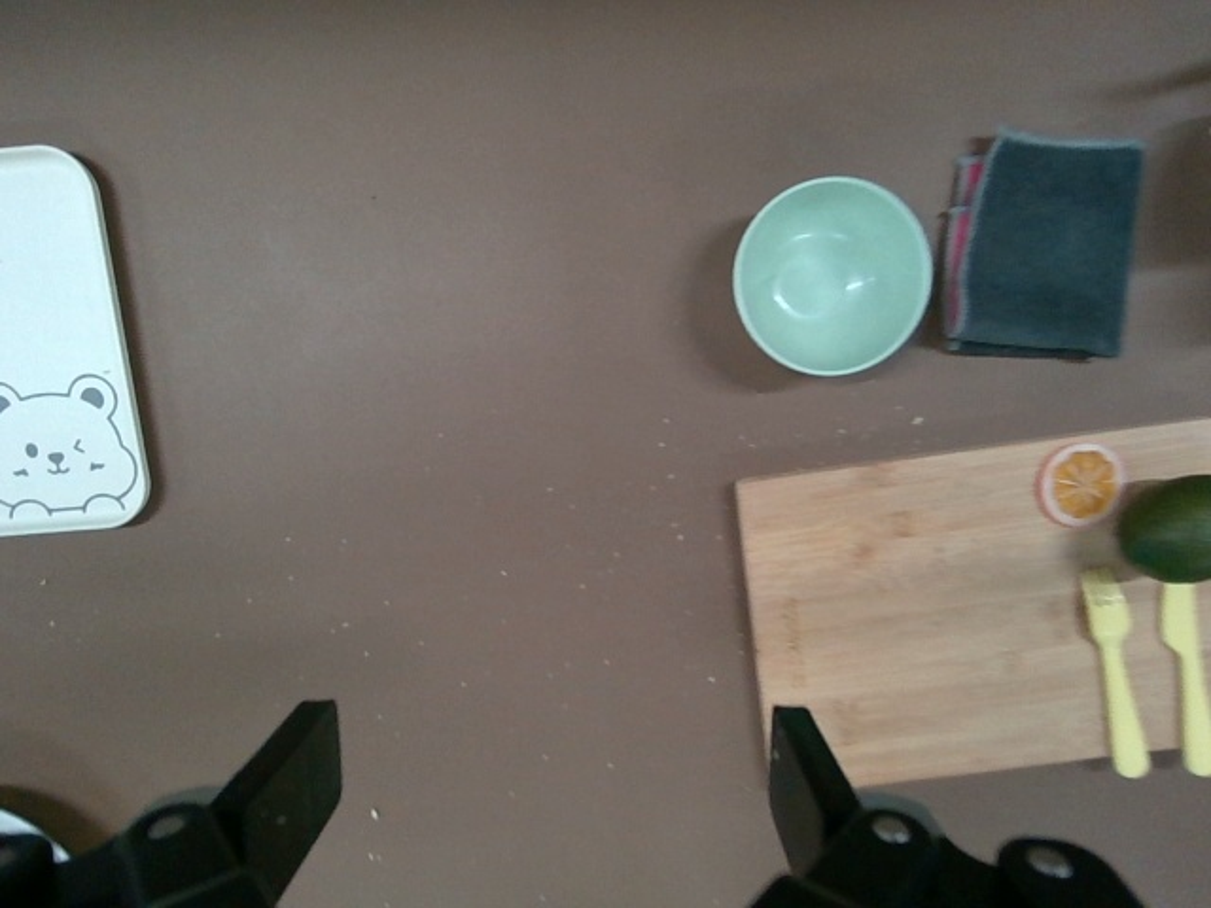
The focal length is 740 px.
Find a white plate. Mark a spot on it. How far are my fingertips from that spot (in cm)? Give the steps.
Where the fingertips would meet: pixel (561, 723), depth ≈ 16.4 cm
White plate: pixel (72, 462), depth ≈ 53.2 cm
Ahead = object depth - fingertip depth = 53.2 - 16.4 = 36.8 cm
Right of the fingertips ≈ -38.3 cm
Down from the fingertips ≈ -5.6 cm
Total distance = √(ahead² + right² + down²) = √(36.8² + (-38.3)² + (-5.6)²) = 53.4 cm
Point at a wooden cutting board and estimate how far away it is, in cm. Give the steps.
Pixel: (918, 613)
Opposite edges: (971, 450), (1011, 766)
Size in pixels = √((1011 - 971)² + (766 - 450)²) = 319 px
Physical size ≈ 23.5 cm
Distance from the camera = focal length · physical size / size in pixels = 740 · 23.5 / 319 = 54.5 cm
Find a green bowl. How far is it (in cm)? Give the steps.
Pixel: (835, 265)
Opposite edges: (833, 176), (833, 375)
Size in pixels = 375 - 176 = 199 px
Physical size ≈ 12.3 cm
Distance from the camera = focal length · physical size / size in pixels = 740 · 12.3 / 199 = 45.7 cm
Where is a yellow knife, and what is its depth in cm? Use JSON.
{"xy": [1179, 606], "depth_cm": 50.4}
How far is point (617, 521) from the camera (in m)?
0.530
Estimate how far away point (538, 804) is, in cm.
56.0
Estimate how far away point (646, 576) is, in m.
0.534
